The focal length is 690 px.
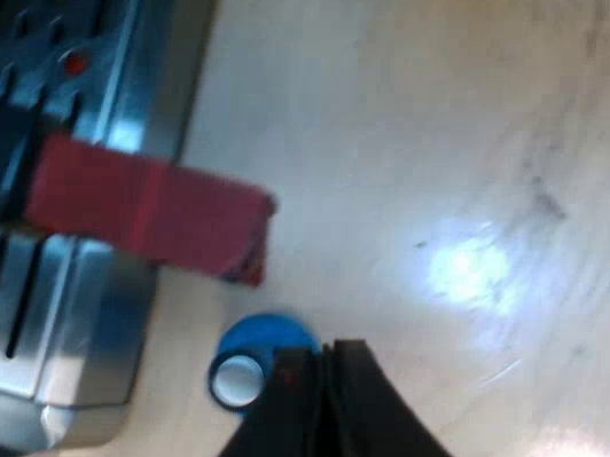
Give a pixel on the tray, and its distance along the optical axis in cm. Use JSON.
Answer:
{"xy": [16, 325], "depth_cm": 28.4}

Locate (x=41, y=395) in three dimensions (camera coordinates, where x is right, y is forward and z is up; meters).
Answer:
(-0.105, 0.280, -0.067)

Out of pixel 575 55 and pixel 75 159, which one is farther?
pixel 575 55

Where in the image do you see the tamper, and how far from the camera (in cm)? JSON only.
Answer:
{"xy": [248, 363], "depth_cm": 25.6}

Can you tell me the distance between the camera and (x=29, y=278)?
286mm

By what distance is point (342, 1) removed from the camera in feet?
1.123

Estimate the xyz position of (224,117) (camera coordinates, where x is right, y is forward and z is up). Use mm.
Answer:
(-40, 342, 55)

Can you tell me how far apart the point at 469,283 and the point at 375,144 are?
0.257 feet

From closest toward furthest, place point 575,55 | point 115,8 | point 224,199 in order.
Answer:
point 224,199 → point 115,8 → point 575,55

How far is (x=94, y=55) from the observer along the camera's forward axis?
0.295 metres

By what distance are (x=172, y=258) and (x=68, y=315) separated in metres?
0.168

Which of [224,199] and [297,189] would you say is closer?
[224,199]

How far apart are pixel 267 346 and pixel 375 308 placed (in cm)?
5.7

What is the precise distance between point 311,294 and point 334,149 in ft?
0.231

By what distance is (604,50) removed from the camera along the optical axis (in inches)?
12.70

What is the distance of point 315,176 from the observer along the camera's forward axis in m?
0.332

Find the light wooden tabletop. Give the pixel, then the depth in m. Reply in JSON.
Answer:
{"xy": [475, 155], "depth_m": 0.324}

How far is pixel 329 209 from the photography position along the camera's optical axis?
32.9cm

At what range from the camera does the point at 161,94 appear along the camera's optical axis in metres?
0.300

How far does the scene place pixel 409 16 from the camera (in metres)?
0.337
